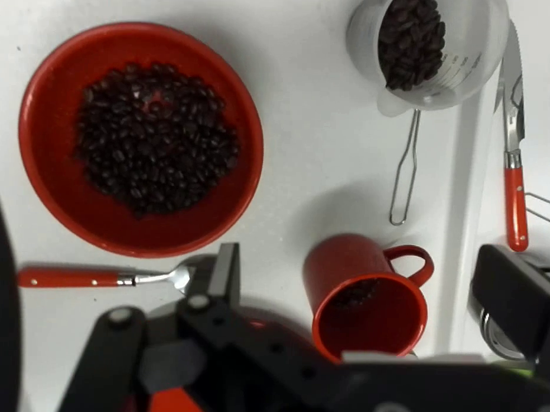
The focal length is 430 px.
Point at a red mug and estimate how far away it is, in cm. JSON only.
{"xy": [338, 268], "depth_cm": 35.1}
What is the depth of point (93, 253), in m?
0.381
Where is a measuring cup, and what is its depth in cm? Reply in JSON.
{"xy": [460, 62], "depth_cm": 34.7}
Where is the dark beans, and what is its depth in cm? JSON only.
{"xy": [158, 147], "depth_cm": 34.6}
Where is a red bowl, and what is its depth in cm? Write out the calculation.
Pixel: (48, 150)
Edge pixels: (19, 140), (262, 140)
Size in pixels = 262 - 19 = 243 px
True size ≈ 16.4 cm
Distance = focal length · true size / size in pixels = 430 · 16.4 / 243 = 29.0 cm
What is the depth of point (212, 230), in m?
0.322
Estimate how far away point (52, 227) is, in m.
0.367
